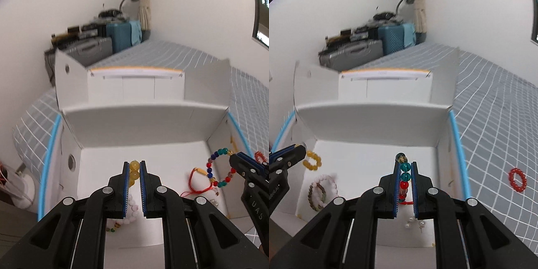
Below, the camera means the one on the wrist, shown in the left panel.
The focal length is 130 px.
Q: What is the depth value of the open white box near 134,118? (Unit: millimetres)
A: 223
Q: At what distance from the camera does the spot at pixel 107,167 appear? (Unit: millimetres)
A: 259
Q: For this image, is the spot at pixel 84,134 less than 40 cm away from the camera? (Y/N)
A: Y
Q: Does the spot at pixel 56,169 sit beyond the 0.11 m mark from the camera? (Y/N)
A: Y
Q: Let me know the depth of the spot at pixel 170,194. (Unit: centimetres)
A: 6.9
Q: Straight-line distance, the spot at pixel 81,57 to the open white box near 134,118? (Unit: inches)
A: 26.0
